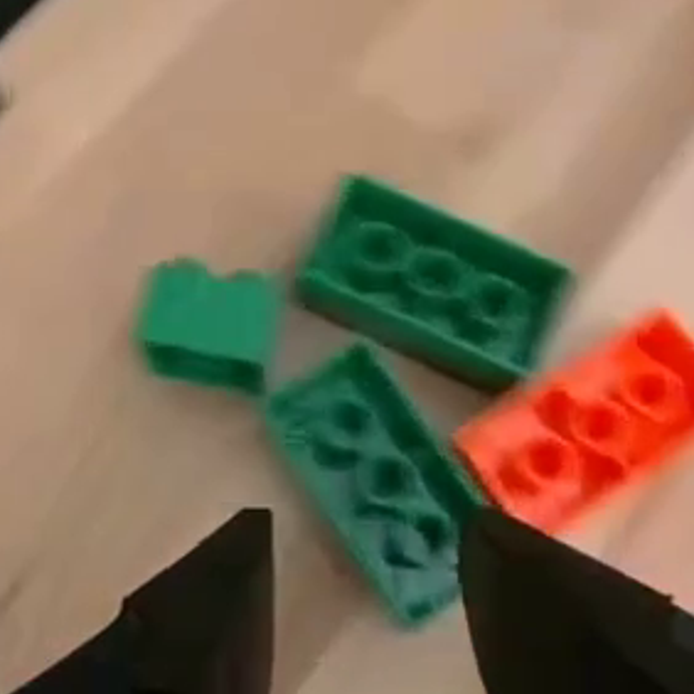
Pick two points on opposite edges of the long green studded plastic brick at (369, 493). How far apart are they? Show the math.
True size ≈ 3.3 cm
Edge pixels: (328, 521), (441, 446)
Size in the image = √((441 − 328)² + (521 − 446)²) = 136 px
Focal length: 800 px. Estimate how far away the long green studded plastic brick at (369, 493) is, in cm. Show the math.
Depth = focal length × true size / size in the image = 800 × 3.3 / 136 = 19.4 cm
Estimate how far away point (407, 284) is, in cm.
20.3
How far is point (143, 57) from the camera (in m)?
0.240
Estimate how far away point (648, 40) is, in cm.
24.7
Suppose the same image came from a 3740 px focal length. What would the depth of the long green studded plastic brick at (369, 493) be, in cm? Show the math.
Depth = focal length × true size / size in the image = 3740 × 3.3 / 136 = 90.8 cm
